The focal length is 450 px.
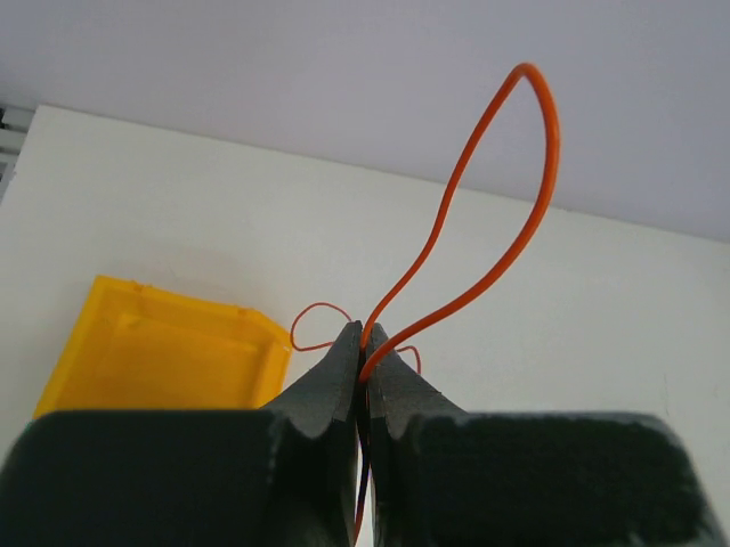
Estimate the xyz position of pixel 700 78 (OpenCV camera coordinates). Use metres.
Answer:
(0.321, -0.195, 0.414)

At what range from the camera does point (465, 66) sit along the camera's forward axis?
41.5 centimetres

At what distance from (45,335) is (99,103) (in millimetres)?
253

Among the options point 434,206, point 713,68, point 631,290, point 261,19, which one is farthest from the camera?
point 631,290

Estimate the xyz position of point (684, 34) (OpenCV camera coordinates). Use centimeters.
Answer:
(27.5, -21.2, 37.1)

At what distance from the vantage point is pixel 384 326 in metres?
0.513

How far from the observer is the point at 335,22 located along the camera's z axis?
1.232 feet

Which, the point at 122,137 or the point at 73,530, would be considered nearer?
the point at 73,530

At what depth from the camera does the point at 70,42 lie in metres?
0.407

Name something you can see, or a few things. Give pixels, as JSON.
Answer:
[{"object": "orange cable", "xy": [551, 162]}]

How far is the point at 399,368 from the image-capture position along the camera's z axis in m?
0.102

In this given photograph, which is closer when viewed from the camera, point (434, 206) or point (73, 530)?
point (73, 530)

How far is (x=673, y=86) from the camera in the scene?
425 millimetres

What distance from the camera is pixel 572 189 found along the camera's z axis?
608mm

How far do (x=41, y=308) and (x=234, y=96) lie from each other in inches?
11.07

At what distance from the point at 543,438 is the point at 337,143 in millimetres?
533

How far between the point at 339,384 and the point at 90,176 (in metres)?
0.502

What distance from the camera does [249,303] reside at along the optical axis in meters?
0.480
